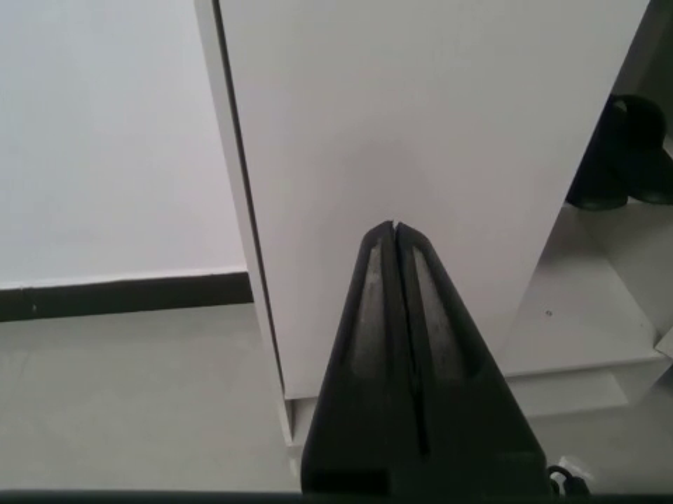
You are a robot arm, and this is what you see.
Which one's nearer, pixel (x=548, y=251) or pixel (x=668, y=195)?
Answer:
pixel (x=668, y=195)
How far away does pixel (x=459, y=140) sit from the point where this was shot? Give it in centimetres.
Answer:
32.7
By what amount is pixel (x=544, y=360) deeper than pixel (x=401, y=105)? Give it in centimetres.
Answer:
30.9
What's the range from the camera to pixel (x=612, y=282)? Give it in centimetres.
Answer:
69.8
